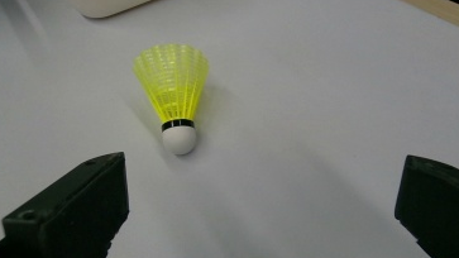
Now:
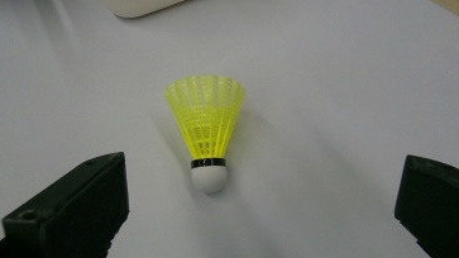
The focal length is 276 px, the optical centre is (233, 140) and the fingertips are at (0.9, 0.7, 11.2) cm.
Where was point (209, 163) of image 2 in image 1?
[177, 123]
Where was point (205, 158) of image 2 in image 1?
[173, 120]
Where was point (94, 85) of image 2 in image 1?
[66, 77]
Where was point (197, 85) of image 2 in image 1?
[161, 53]
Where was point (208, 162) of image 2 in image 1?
[176, 123]
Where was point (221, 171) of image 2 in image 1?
[190, 131]
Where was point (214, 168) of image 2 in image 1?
[183, 128]
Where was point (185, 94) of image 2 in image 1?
[150, 63]
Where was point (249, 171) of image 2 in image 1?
[218, 134]
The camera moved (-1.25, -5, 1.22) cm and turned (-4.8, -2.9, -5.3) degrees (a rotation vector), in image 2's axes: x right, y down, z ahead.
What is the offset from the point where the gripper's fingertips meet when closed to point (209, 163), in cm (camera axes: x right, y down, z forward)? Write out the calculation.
Match in image 1: (177, 123)
Lens distortion: small
Corrected for the turn = (177, 123) rotated by (4.8, 2.9, 5.3) degrees = (194, 95)
Parallax in y = 95 − 163 = -68 px
Pixels from centre = 95 − 140 = -45 px
Depth = (focal length × move down − pixels from centre × move ahead) ÷ parallax = (276 × (-5) − (-45) × 1.22) ÷ (-68) = (-1380 − (-54.9)) ÷ (-68) = -1325.1 ÷ (-68) = 19.5 cm
Right of the camera = (x − centre x) × depth ÷ focal length = (209 − 233) × 19.5 ÷ 276 = -1.7 cm
Down from the camera = (y − centre y) × depth ÷ focal length = (163 − 140) × 19.5 ÷ 276 = 1.6 cm
From the fingertips = (right, down, depth) − fingertips = (-1.7, 1.6, 19.5) − (0.9, 0.7, 11.2) = (-2.6, 0.9, 8.3) cm
Would closing now pinch that exact spot? no
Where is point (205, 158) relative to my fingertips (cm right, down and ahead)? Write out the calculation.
Match in image 1: (173, 120)
Lens distortion: small
Corrected for the turn = (173, 120) rotated by (4.8, 2.9, 5.3) degrees = (190, 92)
Parallax in y = 92 − 158 = -66 px
Pixels from centre = 92 − 140 = -48 px
Depth = (focal length × move down − pixels from centre × move ahead) ÷ parallax = (276 × (-5) − (-48) × 1.22) ÷ (-66) = (-1380 − (-58.56)) ÷ (-66) = -1321.44 ÷ (-66) = 20.0 cm
Right of the camera = (x − centre x) × depth ÷ focal length = (205 − 233) × 20.0 ÷ 276 = -2.0 cm
Down from the camera = (y − centre y) × depth ÷ focal length = (158 − 140) × 20.0 ÷ 276 = 1.3 cm
From the fingertips = (right, down, depth) − fingertips = (-2.0, 1.3, 20.0) − (0.9, 0.7, 11.2) = (-2.9, 0.6, 8.8) cm
Would closing now pinch that exact spot? no
